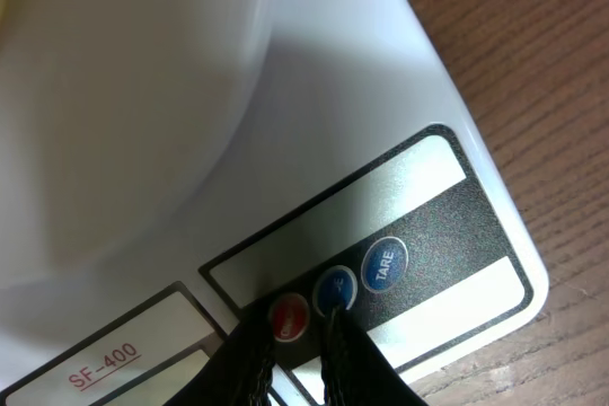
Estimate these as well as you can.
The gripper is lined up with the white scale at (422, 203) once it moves 0.030 m right and 0.034 m up.
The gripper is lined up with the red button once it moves 0.002 m left and 0.003 m up.
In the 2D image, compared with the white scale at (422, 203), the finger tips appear lower.
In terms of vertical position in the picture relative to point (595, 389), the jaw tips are further up.
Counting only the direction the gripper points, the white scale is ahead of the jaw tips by 0.007 m.
